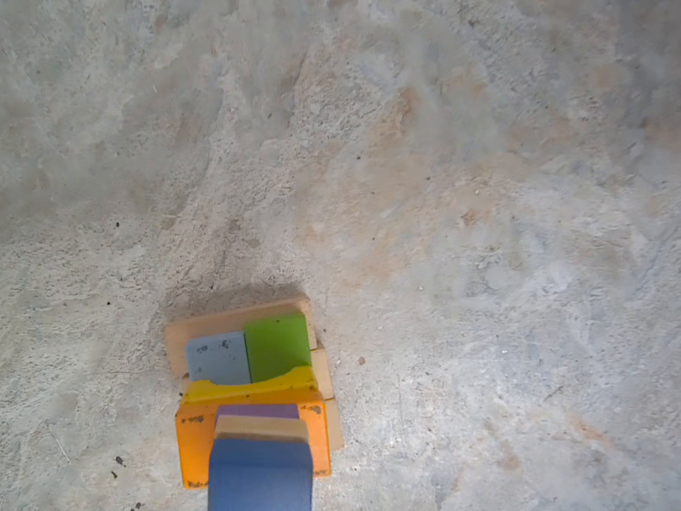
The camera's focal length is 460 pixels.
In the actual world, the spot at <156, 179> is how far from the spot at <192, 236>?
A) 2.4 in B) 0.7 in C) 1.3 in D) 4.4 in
C) 1.3 in

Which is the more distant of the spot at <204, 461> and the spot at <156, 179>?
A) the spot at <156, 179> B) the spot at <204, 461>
A) the spot at <156, 179>

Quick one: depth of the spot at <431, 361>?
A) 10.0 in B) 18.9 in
A) 10.0 in

